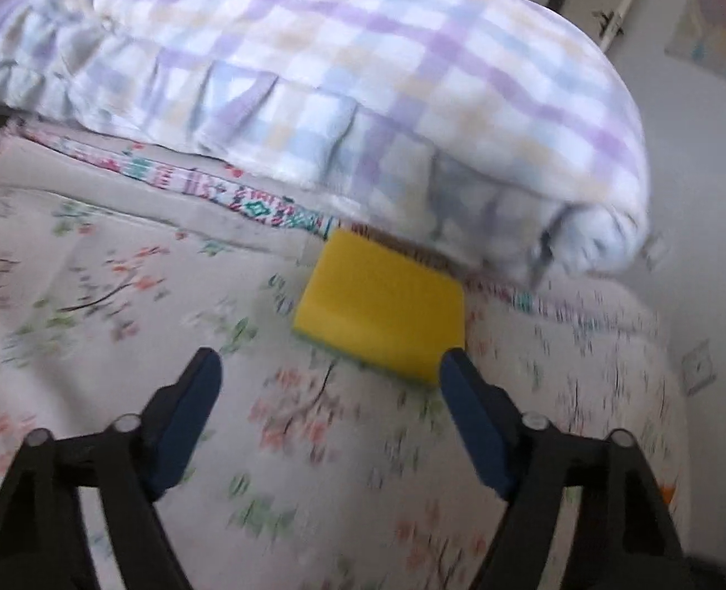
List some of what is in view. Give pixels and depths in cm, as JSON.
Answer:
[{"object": "rolled checked quilt", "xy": [344, 61], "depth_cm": 15.1}, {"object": "sponge", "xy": [383, 300], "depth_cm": 16.8}]

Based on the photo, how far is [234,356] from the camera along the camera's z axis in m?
0.155

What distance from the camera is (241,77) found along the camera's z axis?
152 millimetres

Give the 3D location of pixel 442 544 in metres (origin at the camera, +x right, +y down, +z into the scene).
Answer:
(0.044, 0.127, 0.137)

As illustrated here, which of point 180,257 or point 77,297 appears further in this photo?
point 180,257

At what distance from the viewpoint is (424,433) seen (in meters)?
0.170

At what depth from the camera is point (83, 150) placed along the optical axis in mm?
170

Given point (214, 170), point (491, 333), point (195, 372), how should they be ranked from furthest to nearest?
point (491, 333), point (214, 170), point (195, 372)

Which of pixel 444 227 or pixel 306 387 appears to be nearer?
pixel 306 387

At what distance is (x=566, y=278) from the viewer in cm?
30.7

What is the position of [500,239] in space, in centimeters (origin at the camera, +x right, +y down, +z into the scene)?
(8.5, -3.3, 19.8)

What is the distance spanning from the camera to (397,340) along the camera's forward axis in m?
0.162

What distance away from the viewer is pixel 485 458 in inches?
3.02

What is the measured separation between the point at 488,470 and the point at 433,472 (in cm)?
9.8

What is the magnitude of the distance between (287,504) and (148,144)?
0.780 ft

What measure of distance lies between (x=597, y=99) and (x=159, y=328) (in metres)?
0.277

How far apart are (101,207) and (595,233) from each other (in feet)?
0.980

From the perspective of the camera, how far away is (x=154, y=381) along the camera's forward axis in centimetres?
13.2
